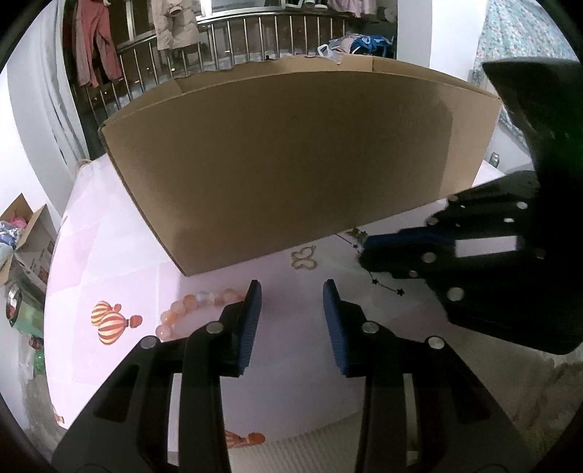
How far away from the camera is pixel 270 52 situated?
162.8 centimetres

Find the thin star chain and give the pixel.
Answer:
(386, 286)

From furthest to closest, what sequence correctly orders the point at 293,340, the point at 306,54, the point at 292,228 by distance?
the point at 306,54 > the point at 292,228 > the point at 293,340

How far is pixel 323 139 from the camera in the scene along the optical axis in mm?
101

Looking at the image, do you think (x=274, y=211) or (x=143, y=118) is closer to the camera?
(x=143, y=118)

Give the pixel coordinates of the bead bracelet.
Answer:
(199, 306)

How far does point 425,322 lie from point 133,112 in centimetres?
18.4

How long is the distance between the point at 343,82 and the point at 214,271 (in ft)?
0.450

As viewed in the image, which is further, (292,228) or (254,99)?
(292,228)

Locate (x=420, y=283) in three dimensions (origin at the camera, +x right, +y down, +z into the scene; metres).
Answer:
(0.085, 0.034, 0.129)

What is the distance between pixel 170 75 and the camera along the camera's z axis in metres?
1.450

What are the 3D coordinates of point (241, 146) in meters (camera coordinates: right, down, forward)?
(-0.023, -0.038, 0.091)

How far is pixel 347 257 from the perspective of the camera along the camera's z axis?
14.9cm

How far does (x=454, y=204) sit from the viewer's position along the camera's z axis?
0.382 feet

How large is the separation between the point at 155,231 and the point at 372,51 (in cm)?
173.9

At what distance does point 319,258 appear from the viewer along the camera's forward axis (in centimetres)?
15.0

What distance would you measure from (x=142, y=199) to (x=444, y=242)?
160 millimetres

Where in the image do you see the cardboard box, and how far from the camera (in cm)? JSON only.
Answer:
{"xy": [292, 164], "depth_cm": 10.7}

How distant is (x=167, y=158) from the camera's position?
3.26 inches

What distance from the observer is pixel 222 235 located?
0.127 metres
